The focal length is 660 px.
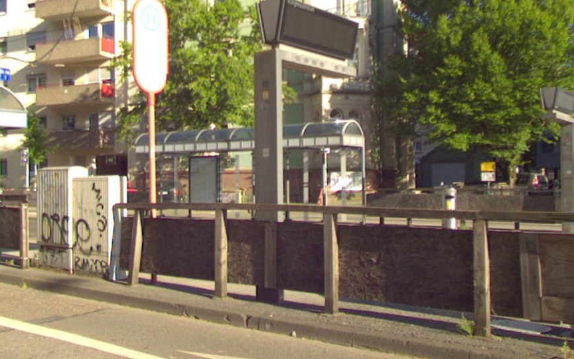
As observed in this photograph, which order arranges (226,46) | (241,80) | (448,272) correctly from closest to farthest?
(448,272) < (241,80) < (226,46)

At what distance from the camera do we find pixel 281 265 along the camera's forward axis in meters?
6.85

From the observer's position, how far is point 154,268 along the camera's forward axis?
7.94 meters

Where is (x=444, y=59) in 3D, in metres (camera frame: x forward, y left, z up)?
(31.70, -7.21, 5.45)

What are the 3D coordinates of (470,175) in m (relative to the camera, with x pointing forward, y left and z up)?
(51.05, -13.43, 0.31)

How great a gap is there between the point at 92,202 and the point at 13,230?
1.79 metres

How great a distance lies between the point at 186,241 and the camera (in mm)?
7670

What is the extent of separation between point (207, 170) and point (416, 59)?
18058 mm

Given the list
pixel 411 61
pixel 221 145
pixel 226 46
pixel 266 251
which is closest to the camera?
pixel 266 251

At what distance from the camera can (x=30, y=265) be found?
957 cm

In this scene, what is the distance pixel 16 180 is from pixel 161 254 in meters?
39.2

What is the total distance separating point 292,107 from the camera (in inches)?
1421

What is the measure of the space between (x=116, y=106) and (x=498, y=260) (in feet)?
122

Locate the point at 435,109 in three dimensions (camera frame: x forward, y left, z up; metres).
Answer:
(30.45, -6.54, 3.04)

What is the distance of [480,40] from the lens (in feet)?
96.1

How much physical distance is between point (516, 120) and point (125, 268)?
26.6 meters

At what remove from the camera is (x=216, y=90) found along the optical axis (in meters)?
30.0

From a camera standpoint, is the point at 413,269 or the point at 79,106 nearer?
the point at 413,269

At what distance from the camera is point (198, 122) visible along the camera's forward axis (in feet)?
107

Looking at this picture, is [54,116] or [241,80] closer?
[241,80]

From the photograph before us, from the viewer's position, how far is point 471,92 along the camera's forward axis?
97.0ft

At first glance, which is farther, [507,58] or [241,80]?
[507,58]

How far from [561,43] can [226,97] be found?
15006 millimetres
